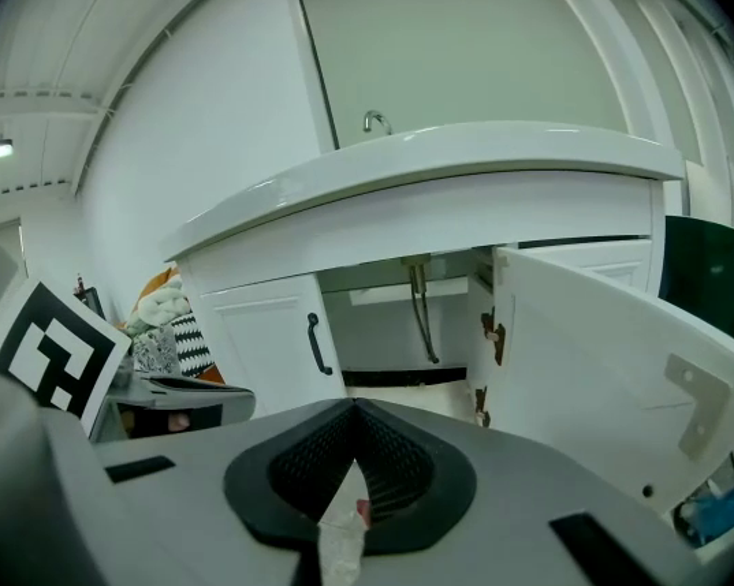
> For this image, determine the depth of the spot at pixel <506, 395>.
~25.0 cm.
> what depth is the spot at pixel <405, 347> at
~85.7 cm.
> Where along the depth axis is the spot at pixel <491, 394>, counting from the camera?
~31.3 cm.
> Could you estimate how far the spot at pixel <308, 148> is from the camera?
~69.1 cm.
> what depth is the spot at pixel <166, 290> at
~63.0 cm.
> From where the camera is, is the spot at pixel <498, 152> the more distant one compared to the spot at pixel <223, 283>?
No.
